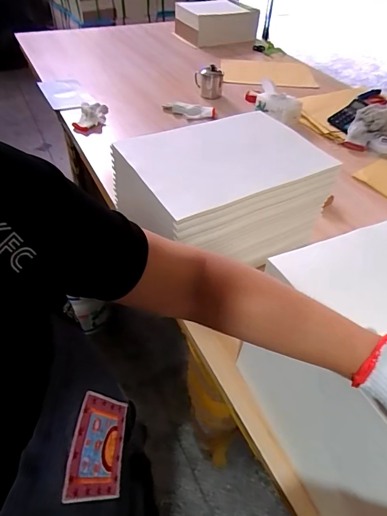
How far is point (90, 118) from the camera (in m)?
1.249
